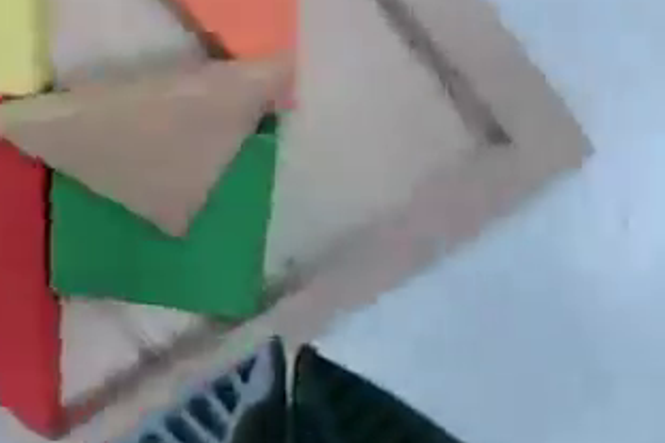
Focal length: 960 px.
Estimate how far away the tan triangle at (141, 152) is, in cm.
15.1
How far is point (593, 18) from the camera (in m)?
0.150
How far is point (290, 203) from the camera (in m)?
0.162
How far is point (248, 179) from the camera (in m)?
0.153
